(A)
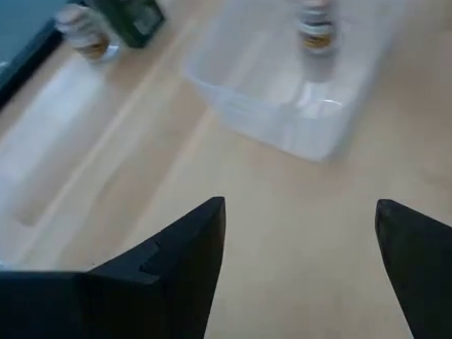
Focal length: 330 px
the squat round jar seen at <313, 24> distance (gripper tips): 252 mm.
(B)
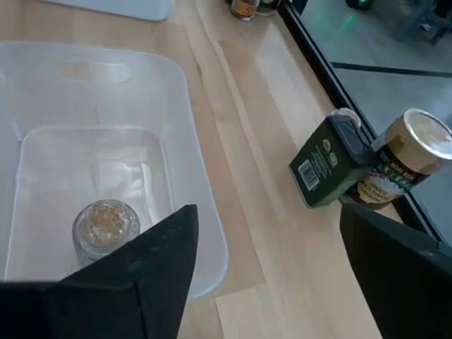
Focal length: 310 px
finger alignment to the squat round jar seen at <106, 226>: Left: 89 mm, then down: 41 mm.
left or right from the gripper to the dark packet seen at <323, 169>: Right.
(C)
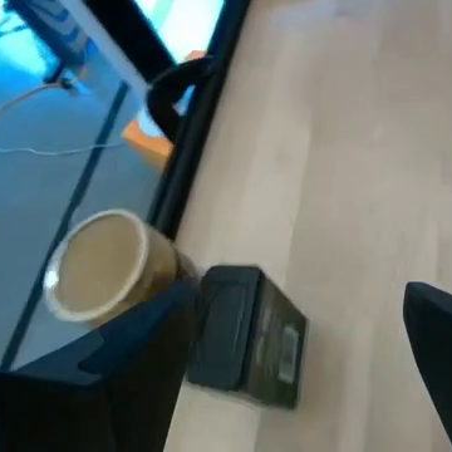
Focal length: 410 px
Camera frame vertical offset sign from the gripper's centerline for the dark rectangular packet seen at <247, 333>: Down.
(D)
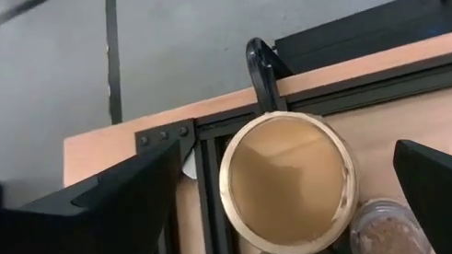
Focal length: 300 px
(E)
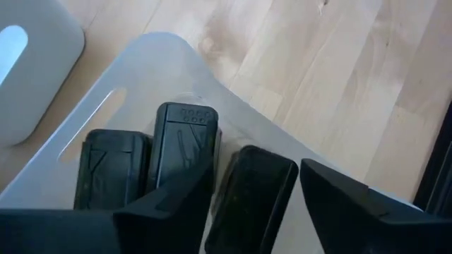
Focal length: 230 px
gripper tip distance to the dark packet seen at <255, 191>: 12 mm.
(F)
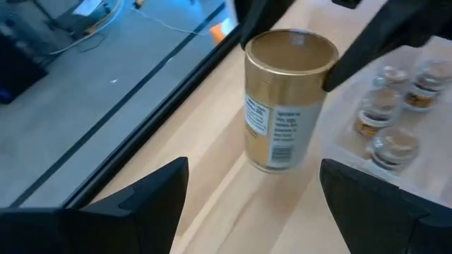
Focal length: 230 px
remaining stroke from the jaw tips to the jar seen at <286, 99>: 43 mm.
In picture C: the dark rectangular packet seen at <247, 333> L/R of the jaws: Left.
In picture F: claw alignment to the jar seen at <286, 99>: Right: 26 mm, then up: 25 mm.
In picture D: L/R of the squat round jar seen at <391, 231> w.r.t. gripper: Right.
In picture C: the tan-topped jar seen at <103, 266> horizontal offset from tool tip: Left: 80 mm.
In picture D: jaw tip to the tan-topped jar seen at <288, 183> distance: 27 mm.
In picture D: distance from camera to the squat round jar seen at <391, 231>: 155 mm.
